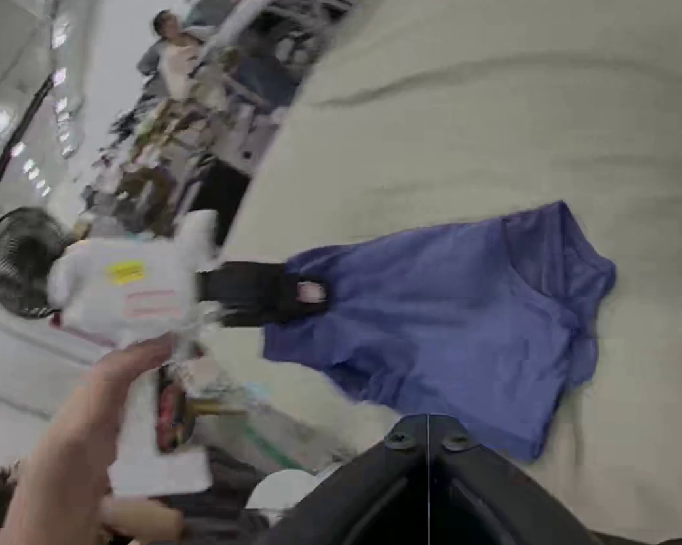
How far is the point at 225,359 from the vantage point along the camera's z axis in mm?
673

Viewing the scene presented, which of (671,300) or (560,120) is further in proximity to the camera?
(560,120)

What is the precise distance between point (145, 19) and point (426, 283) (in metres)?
8.422

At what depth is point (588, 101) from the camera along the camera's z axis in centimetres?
30.7

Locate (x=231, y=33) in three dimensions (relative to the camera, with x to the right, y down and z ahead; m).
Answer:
(-0.401, -0.767, 1.050)

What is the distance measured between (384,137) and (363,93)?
0.578 ft

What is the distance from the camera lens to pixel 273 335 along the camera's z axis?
1.136 feet

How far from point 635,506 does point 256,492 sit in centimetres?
56.3

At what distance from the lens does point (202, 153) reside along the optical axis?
6.383 ft

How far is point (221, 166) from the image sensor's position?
5.715ft

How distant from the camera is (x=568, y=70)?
337 millimetres

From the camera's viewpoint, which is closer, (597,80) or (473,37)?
(597,80)

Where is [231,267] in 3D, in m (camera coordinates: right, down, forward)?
(-0.085, -0.003, 0.282)

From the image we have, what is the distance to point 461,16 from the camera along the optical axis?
1.787 feet

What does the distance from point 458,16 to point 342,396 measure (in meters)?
0.663

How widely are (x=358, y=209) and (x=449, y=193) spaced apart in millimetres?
158

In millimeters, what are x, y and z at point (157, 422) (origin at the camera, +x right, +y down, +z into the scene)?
(-142, 110, 249)

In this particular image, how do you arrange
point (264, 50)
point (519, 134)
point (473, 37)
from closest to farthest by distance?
1. point (519, 134)
2. point (473, 37)
3. point (264, 50)

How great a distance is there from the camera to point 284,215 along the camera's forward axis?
0.703 m

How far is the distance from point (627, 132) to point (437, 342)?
10.91 inches

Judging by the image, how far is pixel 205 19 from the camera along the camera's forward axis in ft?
6.054

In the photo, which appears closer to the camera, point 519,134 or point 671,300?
point 671,300

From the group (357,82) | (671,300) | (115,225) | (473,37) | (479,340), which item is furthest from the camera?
(115,225)
